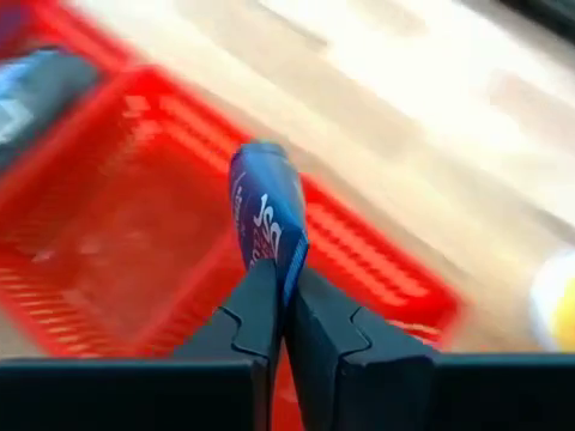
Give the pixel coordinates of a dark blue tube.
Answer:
(268, 216)

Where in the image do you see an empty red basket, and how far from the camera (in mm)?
(95, 259), 243 mm

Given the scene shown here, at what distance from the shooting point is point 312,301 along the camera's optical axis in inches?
3.10

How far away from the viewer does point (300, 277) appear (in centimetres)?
9.1

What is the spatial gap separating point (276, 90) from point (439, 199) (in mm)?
143

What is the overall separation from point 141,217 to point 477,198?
0.233 m

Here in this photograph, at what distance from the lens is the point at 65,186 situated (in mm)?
227

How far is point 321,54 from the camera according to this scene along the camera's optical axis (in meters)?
0.312

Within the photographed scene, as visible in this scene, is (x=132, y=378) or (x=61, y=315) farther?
(x=61, y=315)

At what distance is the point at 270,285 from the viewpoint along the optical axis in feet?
0.281

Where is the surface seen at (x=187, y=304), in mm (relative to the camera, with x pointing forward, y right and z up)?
(191, -50, -44)

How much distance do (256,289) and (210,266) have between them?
11.6 centimetres

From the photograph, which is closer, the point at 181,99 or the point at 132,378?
the point at 132,378

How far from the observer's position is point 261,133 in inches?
11.26

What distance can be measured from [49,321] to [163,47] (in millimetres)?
221

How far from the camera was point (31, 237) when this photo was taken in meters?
0.226

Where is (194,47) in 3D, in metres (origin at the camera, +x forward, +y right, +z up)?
(0.304, -0.074, 0.134)

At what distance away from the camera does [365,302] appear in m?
0.251

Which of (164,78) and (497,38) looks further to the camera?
(497,38)
